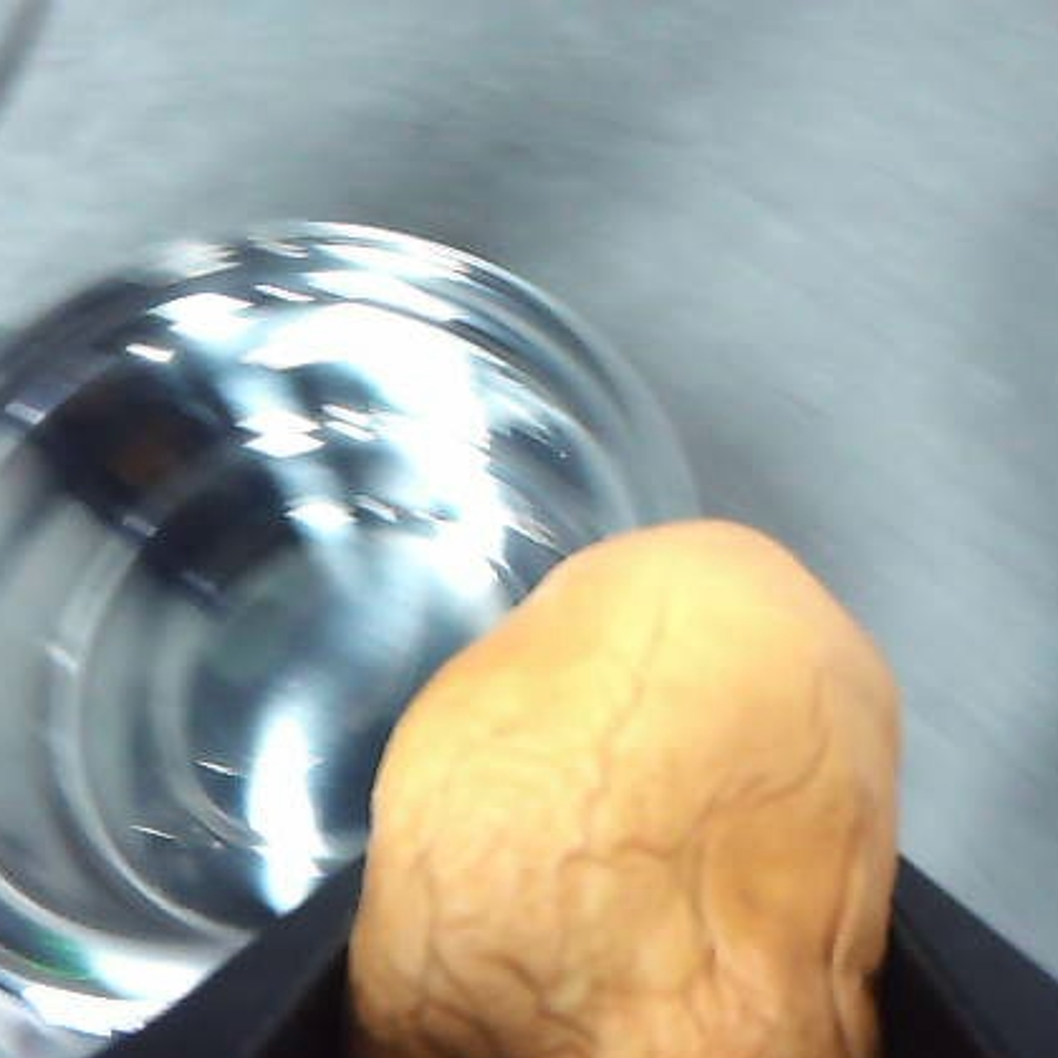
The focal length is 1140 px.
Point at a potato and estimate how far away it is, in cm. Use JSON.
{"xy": [617, 948], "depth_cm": 8.2}
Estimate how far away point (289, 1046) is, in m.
0.088
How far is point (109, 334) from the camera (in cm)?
35.9
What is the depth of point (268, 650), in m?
0.413
